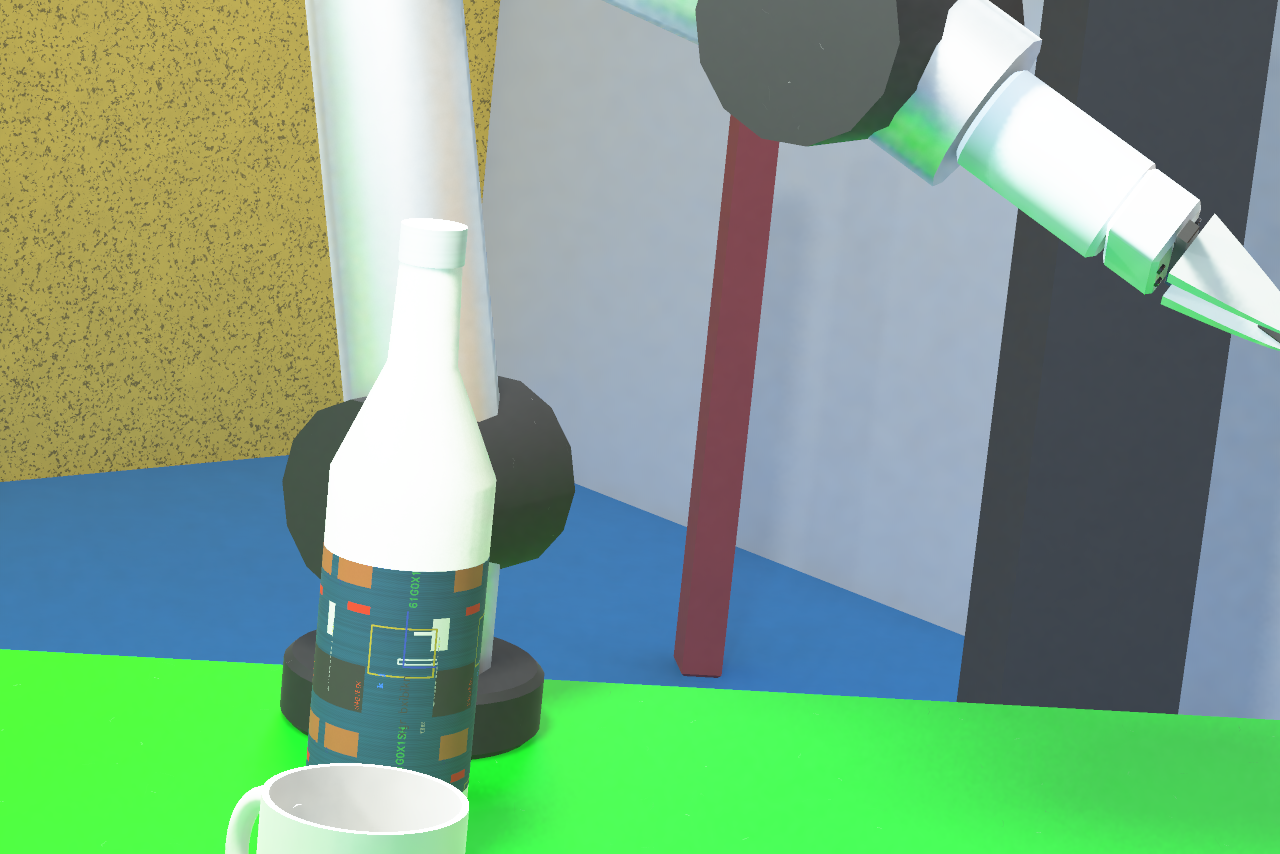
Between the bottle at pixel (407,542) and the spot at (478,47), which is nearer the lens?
The bottle at pixel (407,542)
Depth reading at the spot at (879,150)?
About 4.53 m
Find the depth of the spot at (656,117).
About 4.86 m
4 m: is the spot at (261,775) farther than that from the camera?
No
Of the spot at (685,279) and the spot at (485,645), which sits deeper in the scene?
The spot at (685,279)
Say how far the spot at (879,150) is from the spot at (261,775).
About 2.92 m
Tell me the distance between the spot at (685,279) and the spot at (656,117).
About 0.23 m
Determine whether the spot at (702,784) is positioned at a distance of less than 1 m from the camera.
No
